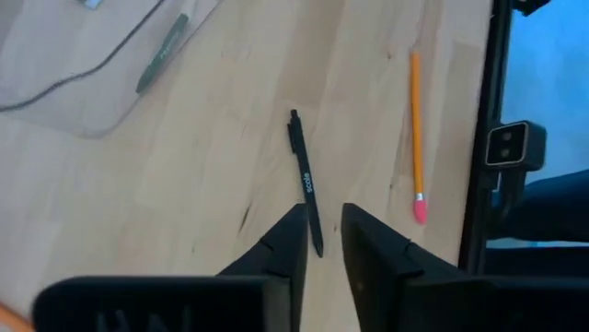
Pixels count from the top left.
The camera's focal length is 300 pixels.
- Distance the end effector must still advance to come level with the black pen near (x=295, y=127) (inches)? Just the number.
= 7.7
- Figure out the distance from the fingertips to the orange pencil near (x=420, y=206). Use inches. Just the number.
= 9.1
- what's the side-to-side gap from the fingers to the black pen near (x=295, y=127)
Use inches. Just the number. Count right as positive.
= -0.5
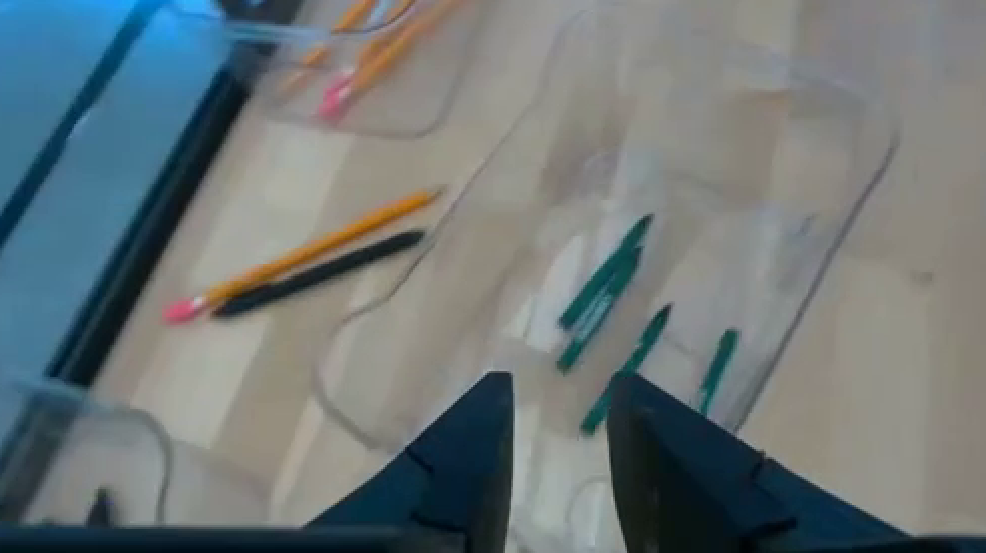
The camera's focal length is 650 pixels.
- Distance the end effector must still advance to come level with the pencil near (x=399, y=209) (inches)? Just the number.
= 13.0
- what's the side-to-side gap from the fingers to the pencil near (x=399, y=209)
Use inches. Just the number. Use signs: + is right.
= -3.2
